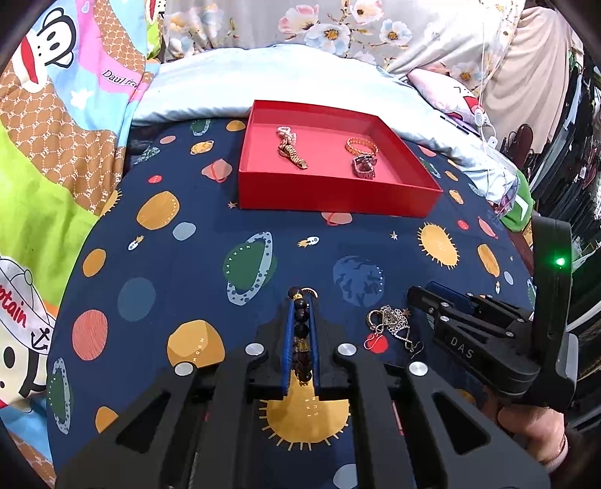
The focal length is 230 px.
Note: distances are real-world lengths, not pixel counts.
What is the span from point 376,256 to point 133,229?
25.8 centimetres

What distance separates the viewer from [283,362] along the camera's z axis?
0.071 meters

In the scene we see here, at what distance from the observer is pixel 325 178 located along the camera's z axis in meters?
0.215

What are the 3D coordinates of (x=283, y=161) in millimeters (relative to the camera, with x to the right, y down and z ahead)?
(-24, -115, 307)

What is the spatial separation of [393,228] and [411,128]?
0.335 m

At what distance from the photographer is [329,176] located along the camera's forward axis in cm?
21.4

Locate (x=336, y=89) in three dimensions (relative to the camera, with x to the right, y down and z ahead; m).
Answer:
(0.097, -0.420, 0.522)

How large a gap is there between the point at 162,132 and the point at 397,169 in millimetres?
424

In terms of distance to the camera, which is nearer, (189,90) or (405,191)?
(405,191)

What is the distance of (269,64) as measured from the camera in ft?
2.124

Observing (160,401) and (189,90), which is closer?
(160,401)

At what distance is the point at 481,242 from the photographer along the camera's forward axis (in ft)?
0.921

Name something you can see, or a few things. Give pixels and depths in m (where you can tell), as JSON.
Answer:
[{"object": "dark bead bracelet", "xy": [301, 331]}, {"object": "red tray", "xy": [331, 196], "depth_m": 0.235}, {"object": "watch", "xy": [363, 167], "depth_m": 0.313}, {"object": "gold bangle", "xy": [361, 145]}, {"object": "pink-and-gold bracelet", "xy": [291, 145]}]

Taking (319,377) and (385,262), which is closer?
(319,377)

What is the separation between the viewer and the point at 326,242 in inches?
8.99

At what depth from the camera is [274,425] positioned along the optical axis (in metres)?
0.122

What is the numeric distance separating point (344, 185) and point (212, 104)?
305 mm

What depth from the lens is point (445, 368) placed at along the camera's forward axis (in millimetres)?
161
